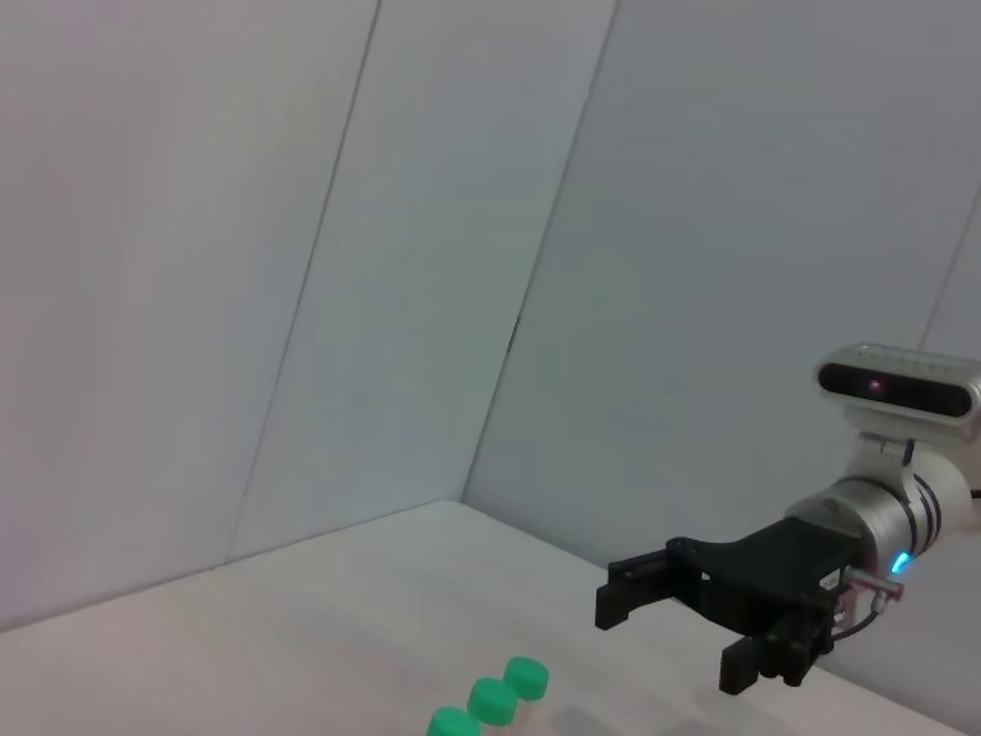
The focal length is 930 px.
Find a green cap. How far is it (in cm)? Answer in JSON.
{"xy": [526, 675], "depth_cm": 43.8}
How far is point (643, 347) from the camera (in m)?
1.000
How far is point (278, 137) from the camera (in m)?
0.617
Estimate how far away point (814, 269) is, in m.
0.928
